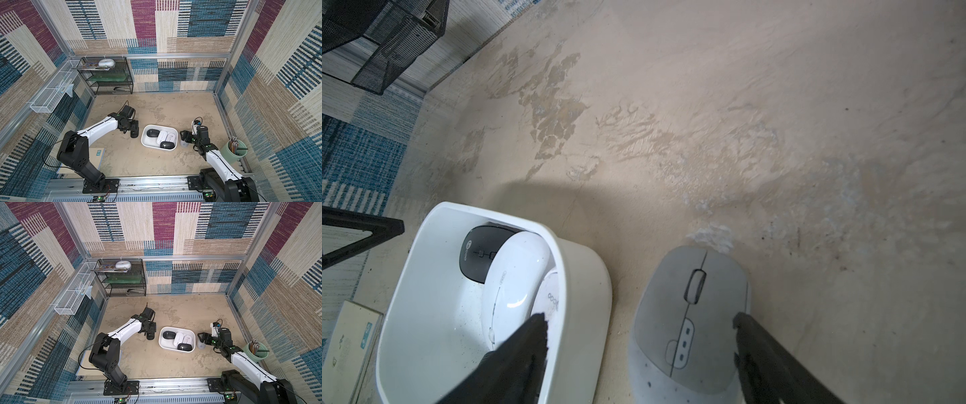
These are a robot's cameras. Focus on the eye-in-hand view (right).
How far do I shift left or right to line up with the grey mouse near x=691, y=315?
right 27 mm
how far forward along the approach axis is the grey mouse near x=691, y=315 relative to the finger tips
22 mm
